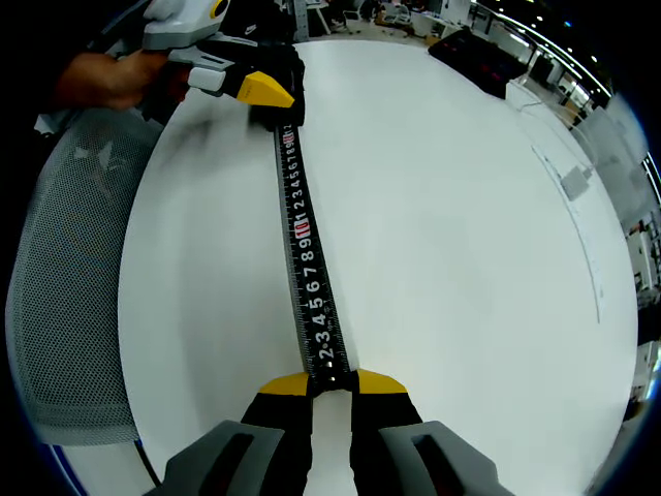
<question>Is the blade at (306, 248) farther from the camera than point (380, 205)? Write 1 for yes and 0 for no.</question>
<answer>0</answer>
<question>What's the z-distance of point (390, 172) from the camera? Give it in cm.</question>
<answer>Close to 16.7cm.</answer>
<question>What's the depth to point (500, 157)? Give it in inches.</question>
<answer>Depth: 7.2in.</answer>
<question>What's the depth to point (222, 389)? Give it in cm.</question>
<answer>It's about 11.6cm away.</answer>
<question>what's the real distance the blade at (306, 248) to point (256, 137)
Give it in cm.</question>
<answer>14.5cm</answer>
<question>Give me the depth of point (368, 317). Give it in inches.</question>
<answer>About 5.2in.</answer>
